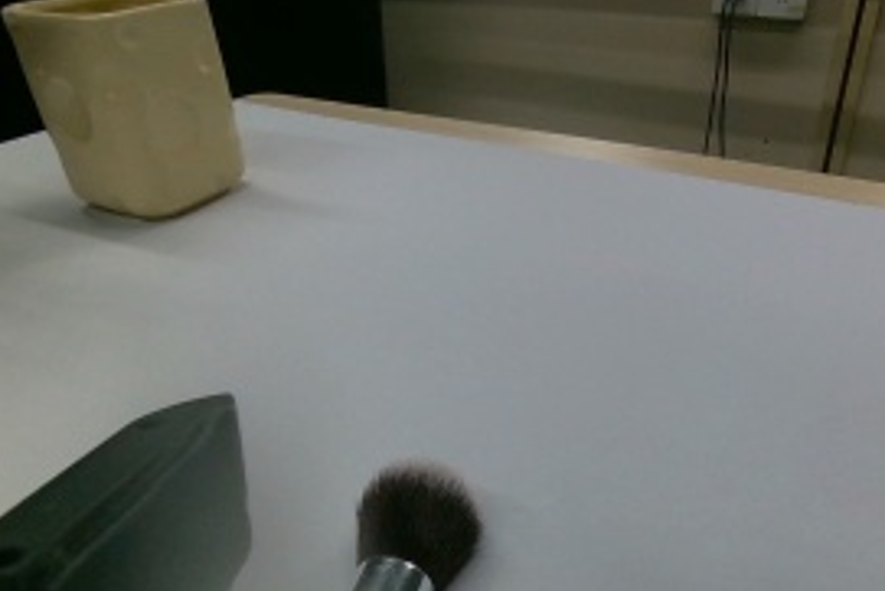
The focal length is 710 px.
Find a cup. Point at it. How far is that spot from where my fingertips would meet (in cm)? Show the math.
Where the fingertips would meet: at (580, 413), depth ~ 11.2 cm
Cup: at (135, 96), depth ~ 36.6 cm
Ahead = object depth - fingertip depth = 36.6 - 11.2 = 25.4 cm
Right of the fingertips ~ -21.1 cm
Down from the fingertips ~ -14.9 cm
Straight-line distance = sqrt(ahead**2 + right**2 + down**2) = sqrt(25.4**2 + (-21.1)**2 + (-14.9)**2) = 36.2 cm
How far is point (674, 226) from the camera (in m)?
0.378
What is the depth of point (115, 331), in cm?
30.9
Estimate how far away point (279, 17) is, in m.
1.187
